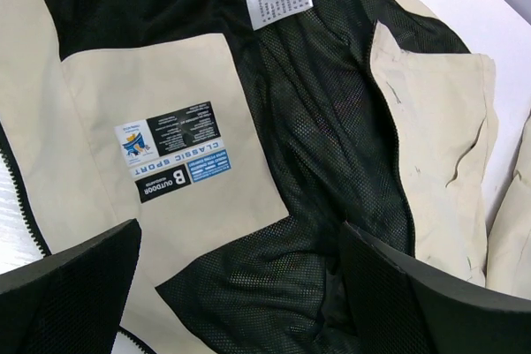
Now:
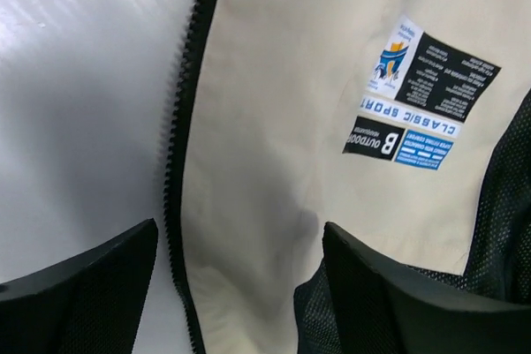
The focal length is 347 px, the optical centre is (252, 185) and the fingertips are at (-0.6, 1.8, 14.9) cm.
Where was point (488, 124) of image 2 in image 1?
[237, 125]
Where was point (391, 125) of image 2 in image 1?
[171, 168]
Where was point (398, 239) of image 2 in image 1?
[240, 220]
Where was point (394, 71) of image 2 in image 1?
[143, 147]
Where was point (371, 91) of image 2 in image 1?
[137, 164]
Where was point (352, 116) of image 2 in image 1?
[126, 184]
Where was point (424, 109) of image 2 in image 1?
[186, 147]
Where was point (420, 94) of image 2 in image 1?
[175, 143]
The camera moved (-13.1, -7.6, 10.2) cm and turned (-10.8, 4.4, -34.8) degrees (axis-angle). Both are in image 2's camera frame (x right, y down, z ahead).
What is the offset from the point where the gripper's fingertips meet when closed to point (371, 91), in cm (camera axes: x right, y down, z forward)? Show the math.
Same point in image 1: (137, 164)
Lens distortion: small
Corrected for the turn = (137, 164) rotated by (10.8, -4.4, 34.8) degrees = (157, 23)
Disparity in x = 157 - 371 = -214 px
Pixels from centre = 157 - 252 = -95 px
Depth = (focal length × move right - pixels from centre × move ahead) / disparity = (347 × (-13.1) - (-95) × 10.2) / (-214) = (-4545.7 - (-969)) / (-214) = -3576.7 / (-214) = 16.7 cm
Right of the camera = (x - centre x) × depth / focal length = (371 - 252) × 16.7 / 347 = 5.7 cm
Down from the camera = (y - centre y) × depth / focal length = (91 - 185) × 16.7 / 347 = -4.5 cm
From the fingertips = (right, down, depth) - fingertips = (5.7, -4.5, 16.7) - (-0.6, 1.8, 14.9) = (6.3, -6.3, 1.8) cm
If I closed now, would that point be between the fingertips? no
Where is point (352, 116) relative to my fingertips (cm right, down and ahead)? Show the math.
Same point in image 1: (126, 184)
Lens distortion: small
Corrected for the turn = (126, 184) rotated by (10.8, -4.4, 34.8) degrees = (136, 35)
Disparity in x = 136 - 352 = -216 px
Pixels from centre = 136 - 252 = -116 px
Depth = (focal length × move right - pixels from centre × move ahead) / disparity = (347 × (-13.1) - (-116) × 10.2) / (-216) = (-4545.7 - (-1183.2)) / (-216) = -3362.5 / (-216) = 15.6 cm
Right of the camera = (x - centre x) × depth / focal length = (352 - 252) × 15.6 / 347 = 4.5 cm
Down from the camera = (y - centre y) × depth / focal length = (116 - 185) × 15.6 / 347 = -3.1 cm
From the fingertips = (right, down, depth) - fingertips = (4.5, -3.1, 15.6) - (-0.6, 1.8, 14.9) = (5.1, -4.9, 0.7) cm
If I closed now, would that point be between the fingertips? no
